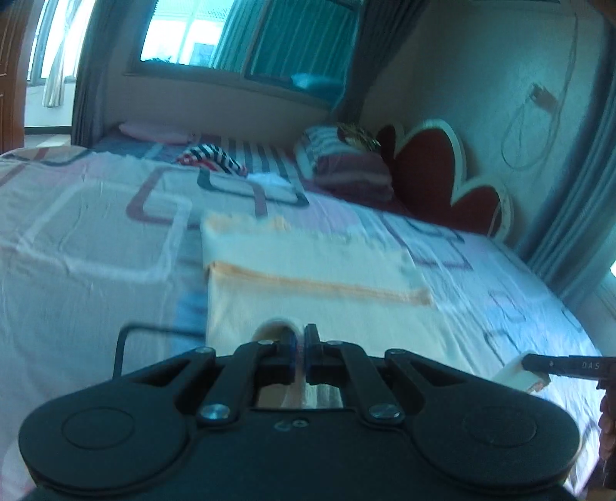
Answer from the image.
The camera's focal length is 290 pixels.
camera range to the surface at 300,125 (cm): 203
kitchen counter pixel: Kitchen counter not found
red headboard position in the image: 443,181
